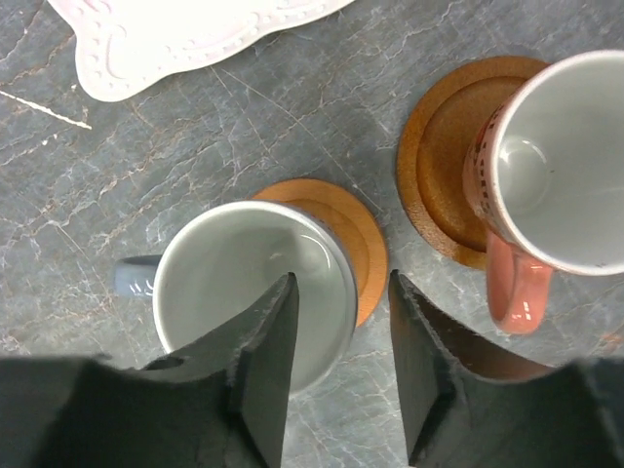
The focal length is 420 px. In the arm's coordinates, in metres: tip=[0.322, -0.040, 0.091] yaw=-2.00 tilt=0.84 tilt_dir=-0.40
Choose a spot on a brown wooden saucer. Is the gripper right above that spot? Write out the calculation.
Brown wooden saucer: at (454, 107)
Spot straight below the gripper: (349, 261)
Error right in the image ≈ 0.053 m
Error up in the image ≈ 0.078 m
Image right, in the arm's axes = (cos(yaw), sin(yaw)) = (cos(-2.00), sin(-2.00)) = (-0.416, -0.909)
Image up, in the arm's axes = (-sin(yaw), cos(yaw)) = (0.909, -0.416)
Move = error right × image right + error up × image up = 0.053 × (-0.416, -0.909) + 0.078 × (0.909, -0.416) = (0.049, -0.081) m
New position = tip + move = (0.322, -0.040) + (0.049, -0.081) = (0.371, -0.121) m
Length of the move = √(0.049² + (-0.081)²) = 0.095 m
Lined up (within 0.02 m)? 0.095 ≥ 0.02, so no
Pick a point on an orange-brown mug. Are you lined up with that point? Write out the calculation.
Orange-brown mug: at (589, 171)
Spot straight below the gripper: (349, 261)
Error right in the image ≈ 0.105 m
Error up in the image ≈ 0.042 m
Image right, in the arm's axes = (cos(yaw), sin(yaw)) = (cos(-2.00), sin(-2.00)) = (-0.416, -0.909)
Image up, in the arm's axes = (-sin(yaw), cos(yaw)) = (0.909, -0.416)
Move = error right × image right + error up × image up = 0.105 × (-0.416, -0.909) + 0.042 × (0.909, -0.416) = (-0.006, -0.113) m
New position = tip + move = (0.322, -0.040) + (-0.006, -0.113) = (0.316, -0.153) m
Length of the move = √((-0.006)² + (-0.113)²) = 0.113 m
Lined up (within 0.02 m)? 0.113 ≥ 0.02, so no
